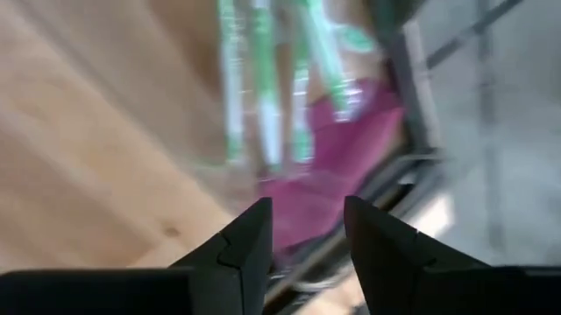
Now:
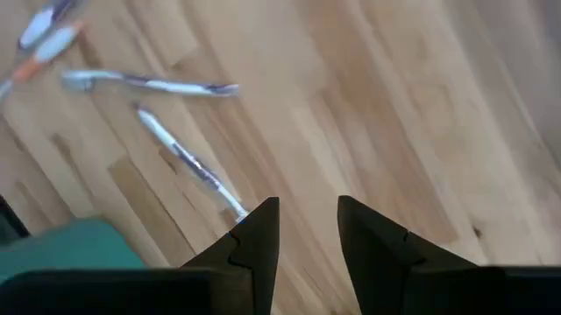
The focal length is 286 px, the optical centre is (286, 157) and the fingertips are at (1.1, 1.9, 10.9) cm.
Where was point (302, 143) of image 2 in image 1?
out of view
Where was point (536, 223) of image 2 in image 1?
[215, 207]
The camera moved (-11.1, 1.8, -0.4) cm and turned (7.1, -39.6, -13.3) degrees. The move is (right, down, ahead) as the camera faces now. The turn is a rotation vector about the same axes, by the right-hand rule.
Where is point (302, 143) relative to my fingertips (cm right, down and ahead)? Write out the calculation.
In image 1: out of view, so can't triangulate
Depth by eye ≈ 24.6 cm
Right of the camera = (x - centre x) × depth / focal length = (302 - 286) × 24.6 / 286 = 1.4 cm
Down from the camera = (y - centre y) × depth / focal length = (143 - 157) × 24.6 / 286 = -1.2 cm
Offset = (right, down, depth) - fingertips = (1.4, -1.2, 24.6) - (1.1, 1.9, 10.9) = (0.3, -3.1, 13.7) cm
Would the fingertips close on that exact spot? no
